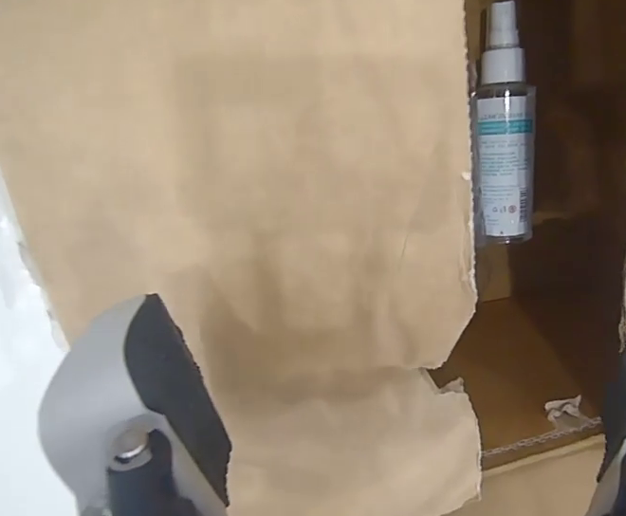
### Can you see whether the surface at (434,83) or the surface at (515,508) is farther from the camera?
surface at (515,508)

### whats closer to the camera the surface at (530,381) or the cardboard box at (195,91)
cardboard box at (195,91)

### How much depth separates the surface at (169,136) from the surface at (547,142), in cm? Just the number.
17.2

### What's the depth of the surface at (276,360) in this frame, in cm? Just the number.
14.9

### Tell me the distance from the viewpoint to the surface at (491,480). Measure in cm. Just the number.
16.6

